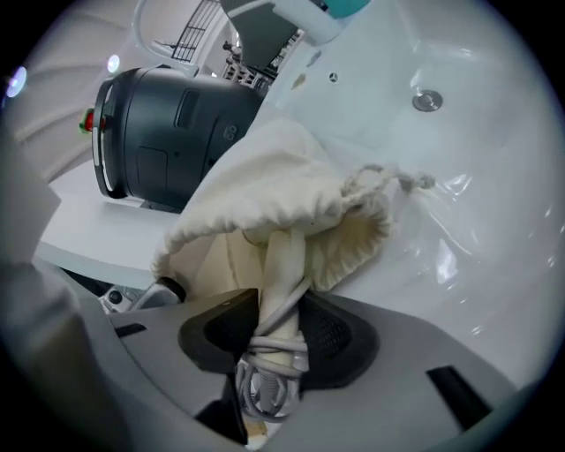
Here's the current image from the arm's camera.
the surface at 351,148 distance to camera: 7.3 in
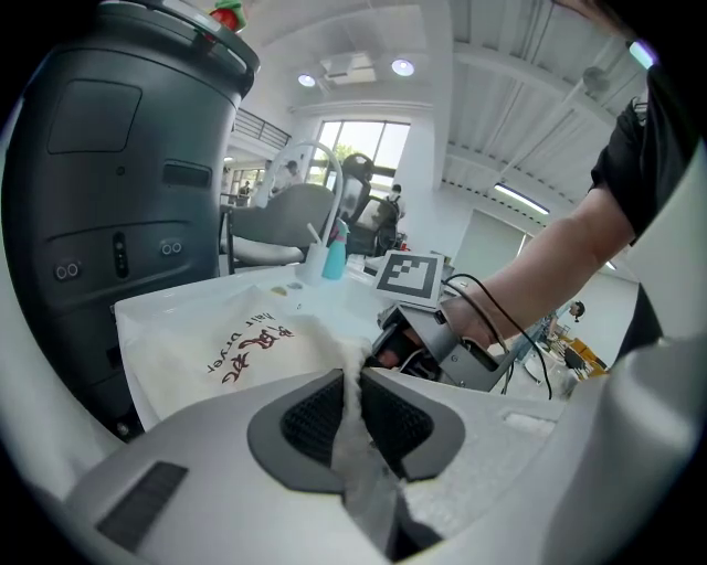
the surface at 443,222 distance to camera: 145.6 in
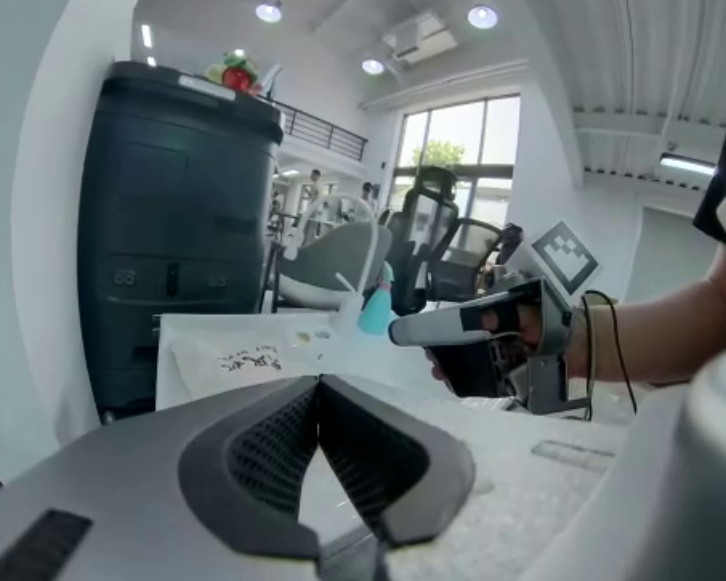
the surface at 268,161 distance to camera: 23.1 in
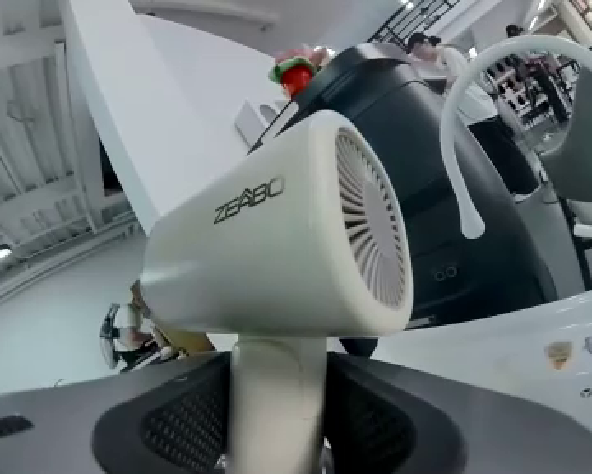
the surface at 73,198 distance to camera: 96.0 in
